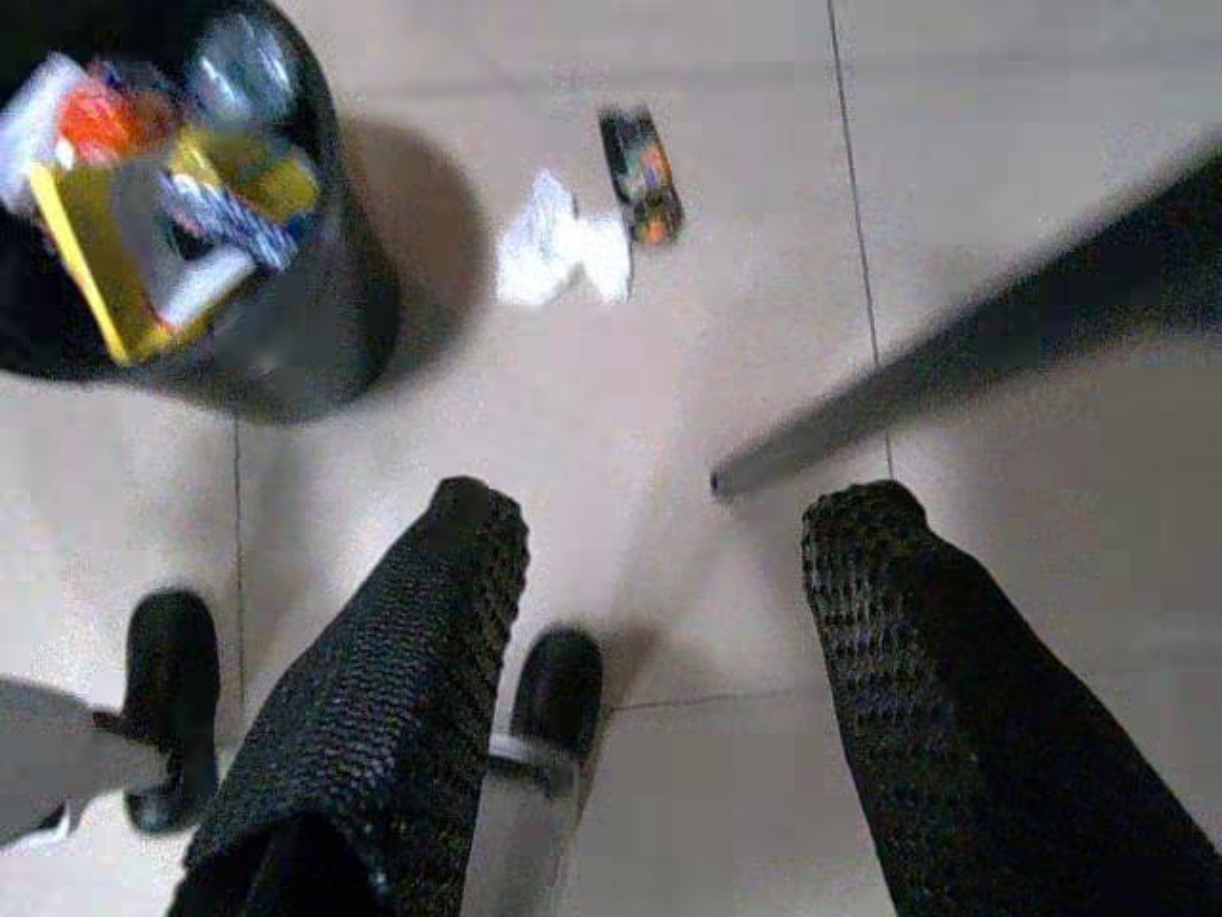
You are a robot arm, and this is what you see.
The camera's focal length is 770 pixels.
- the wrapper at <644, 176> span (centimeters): 11
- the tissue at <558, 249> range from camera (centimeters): 63
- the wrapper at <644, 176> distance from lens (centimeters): 63
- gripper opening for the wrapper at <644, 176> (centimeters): 5
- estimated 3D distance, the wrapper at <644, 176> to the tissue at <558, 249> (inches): 4
